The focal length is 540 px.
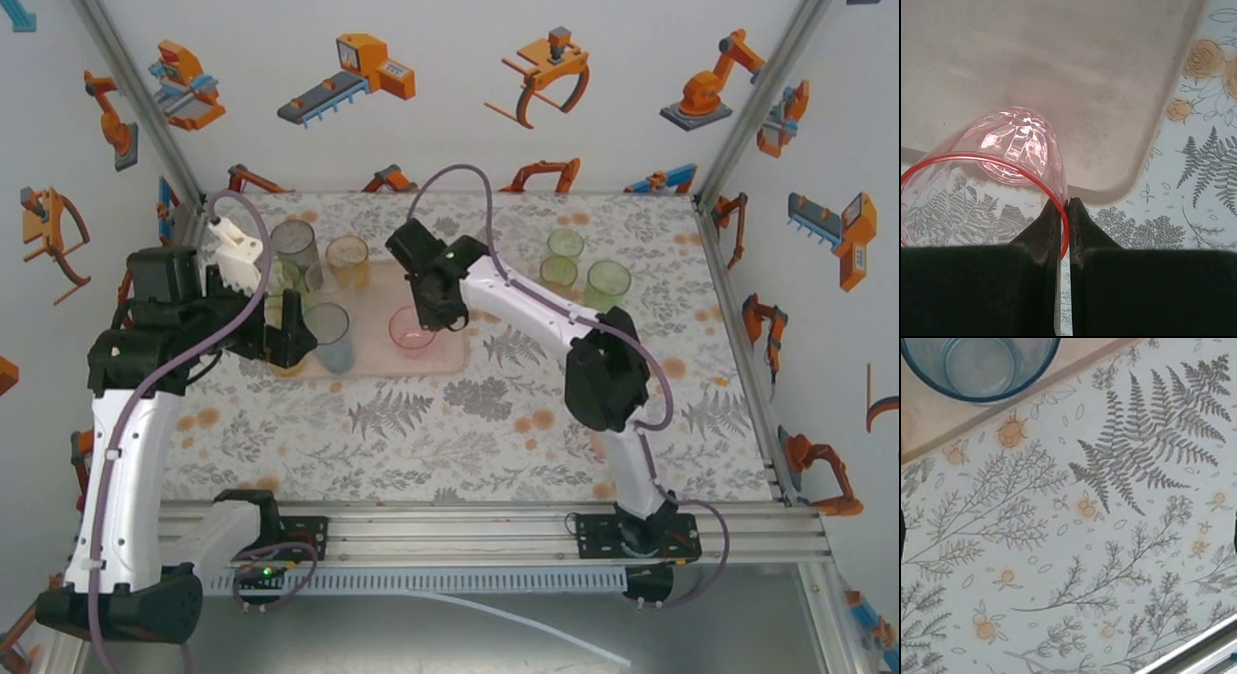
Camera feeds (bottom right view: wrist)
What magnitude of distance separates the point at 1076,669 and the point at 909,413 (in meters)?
0.231

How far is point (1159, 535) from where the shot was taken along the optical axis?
0.430 m

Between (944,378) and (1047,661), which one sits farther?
(1047,661)

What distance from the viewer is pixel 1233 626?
44.6 cm

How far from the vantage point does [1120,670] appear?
434mm

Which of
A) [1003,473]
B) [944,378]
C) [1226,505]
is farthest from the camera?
[1226,505]

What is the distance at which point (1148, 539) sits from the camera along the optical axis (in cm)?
42.9

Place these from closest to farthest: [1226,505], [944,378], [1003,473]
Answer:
[944,378]
[1003,473]
[1226,505]

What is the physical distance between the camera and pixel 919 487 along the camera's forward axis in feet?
1.306

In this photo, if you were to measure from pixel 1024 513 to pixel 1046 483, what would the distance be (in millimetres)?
28

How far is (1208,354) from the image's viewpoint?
0.425 metres

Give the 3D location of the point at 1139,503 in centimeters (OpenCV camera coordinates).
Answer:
(5.5, -0.2, 42.6)

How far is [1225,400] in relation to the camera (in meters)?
0.430

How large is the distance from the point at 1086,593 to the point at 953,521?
11.5 cm

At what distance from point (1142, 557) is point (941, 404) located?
19.3 cm

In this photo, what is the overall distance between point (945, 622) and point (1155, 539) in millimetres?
171

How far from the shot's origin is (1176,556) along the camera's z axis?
0.434 m

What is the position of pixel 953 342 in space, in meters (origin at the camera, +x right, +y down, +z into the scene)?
(-0.085, -0.120, 0.385)

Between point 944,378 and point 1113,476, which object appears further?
point 1113,476

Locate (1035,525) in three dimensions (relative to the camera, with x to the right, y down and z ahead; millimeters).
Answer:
(-26, 14, 414)

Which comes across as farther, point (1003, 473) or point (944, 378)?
point (1003, 473)

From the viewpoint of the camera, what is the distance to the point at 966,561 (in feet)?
1.339

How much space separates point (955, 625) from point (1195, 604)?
7.34 inches
